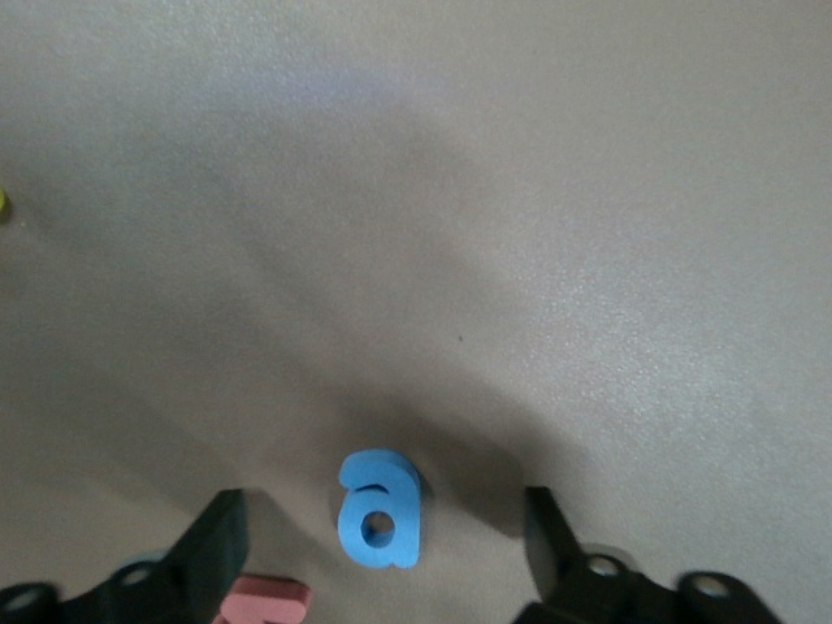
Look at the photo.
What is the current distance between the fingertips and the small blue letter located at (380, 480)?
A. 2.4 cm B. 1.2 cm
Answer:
A
